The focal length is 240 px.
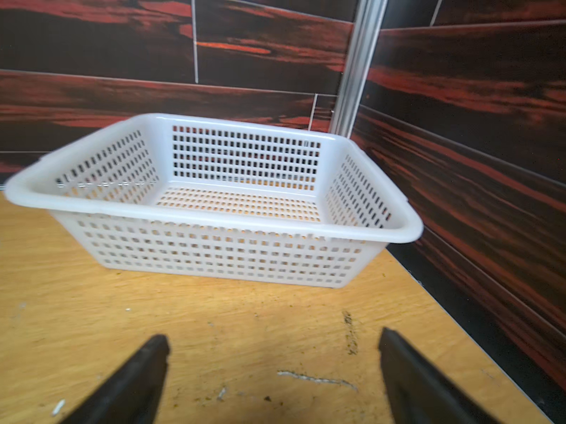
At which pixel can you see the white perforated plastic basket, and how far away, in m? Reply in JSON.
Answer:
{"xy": [218, 257], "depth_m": 0.226}

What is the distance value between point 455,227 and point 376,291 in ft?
0.43

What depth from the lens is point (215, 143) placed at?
0.39 m

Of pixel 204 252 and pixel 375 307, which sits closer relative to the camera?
pixel 204 252

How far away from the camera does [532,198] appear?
0.25 metres

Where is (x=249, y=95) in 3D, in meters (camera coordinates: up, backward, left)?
(0.195, -0.421, 0.062)

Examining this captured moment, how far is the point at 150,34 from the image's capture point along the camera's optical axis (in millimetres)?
325

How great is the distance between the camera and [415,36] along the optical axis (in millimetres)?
352

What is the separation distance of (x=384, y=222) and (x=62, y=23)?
0.46 metres

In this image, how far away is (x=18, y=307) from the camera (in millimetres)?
198

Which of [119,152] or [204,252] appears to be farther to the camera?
[119,152]

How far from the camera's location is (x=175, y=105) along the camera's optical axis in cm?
38.8

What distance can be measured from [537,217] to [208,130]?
40.9 centimetres

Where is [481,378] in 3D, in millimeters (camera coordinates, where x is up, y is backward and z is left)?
(-138, -226, -175)

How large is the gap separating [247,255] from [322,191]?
0.24m

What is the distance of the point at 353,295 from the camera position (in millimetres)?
278

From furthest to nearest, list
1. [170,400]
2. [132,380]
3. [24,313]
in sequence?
[24,313], [170,400], [132,380]

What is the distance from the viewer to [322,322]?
0.797 ft
